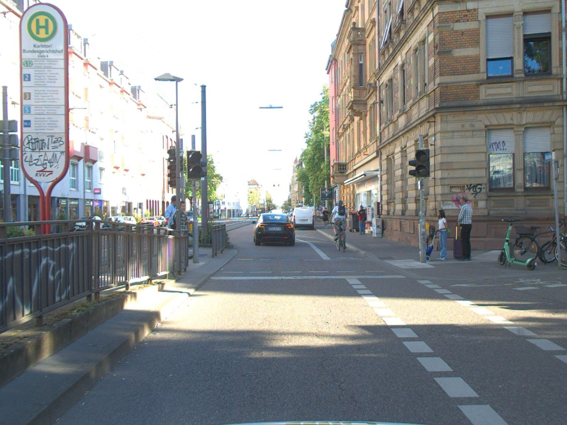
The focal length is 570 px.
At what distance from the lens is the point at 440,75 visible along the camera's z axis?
19.8m

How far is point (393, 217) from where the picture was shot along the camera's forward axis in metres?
28.2

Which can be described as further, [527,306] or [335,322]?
[527,306]

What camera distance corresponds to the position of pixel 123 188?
69.4 meters

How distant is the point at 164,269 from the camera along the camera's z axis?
11.1m

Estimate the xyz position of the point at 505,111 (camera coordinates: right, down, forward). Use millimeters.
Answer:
(7524, -3261, 19139)

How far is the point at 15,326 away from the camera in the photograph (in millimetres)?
4914

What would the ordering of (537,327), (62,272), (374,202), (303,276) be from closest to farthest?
(62,272)
(537,327)
(303,276)
(374,202)

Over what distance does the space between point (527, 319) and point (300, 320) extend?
3.04 metres

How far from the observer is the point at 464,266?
14.5 metres

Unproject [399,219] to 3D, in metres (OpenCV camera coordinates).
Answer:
(5.42, 0.30, 26.66)

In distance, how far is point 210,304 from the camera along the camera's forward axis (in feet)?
29.8

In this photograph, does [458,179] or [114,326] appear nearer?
[114,326]

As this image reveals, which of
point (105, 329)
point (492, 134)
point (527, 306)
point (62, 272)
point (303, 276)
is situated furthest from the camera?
point (492, 134)

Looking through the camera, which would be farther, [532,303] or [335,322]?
[532,303]

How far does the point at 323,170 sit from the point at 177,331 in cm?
6069

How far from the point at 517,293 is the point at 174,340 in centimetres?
625

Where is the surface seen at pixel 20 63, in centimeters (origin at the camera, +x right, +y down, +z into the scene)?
(-298, -162, 659)

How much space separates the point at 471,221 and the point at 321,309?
9.20m

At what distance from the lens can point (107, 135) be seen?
63769 mm

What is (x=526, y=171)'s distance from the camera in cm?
1860

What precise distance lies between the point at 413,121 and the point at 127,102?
180 feet

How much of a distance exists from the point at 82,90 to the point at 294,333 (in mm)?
53016
